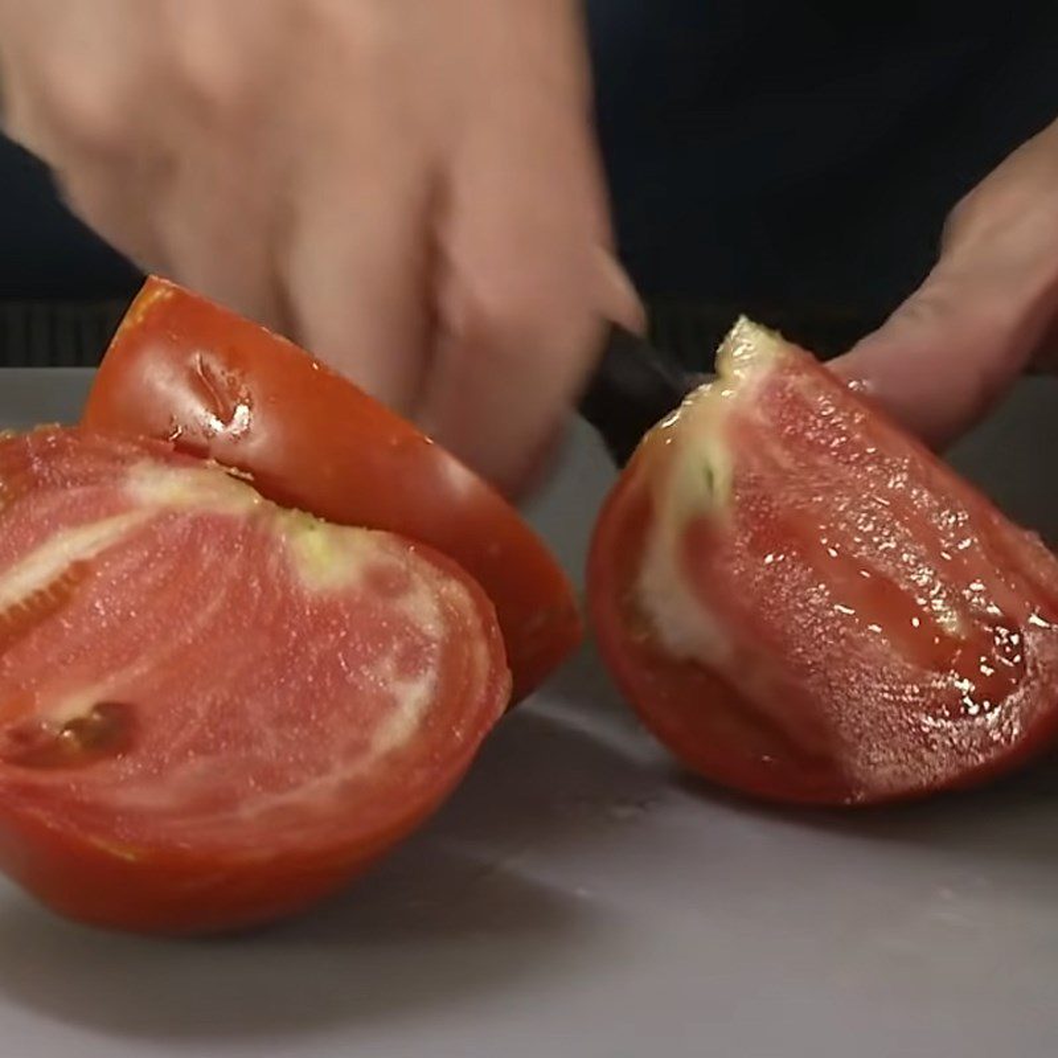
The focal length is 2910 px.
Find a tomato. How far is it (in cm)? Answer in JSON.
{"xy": [325, 456], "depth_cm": 45.4}
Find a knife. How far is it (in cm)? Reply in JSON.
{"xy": [632, 390], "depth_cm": 51.4}
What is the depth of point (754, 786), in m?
0.47
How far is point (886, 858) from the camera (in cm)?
45.6
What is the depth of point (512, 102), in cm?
50.6
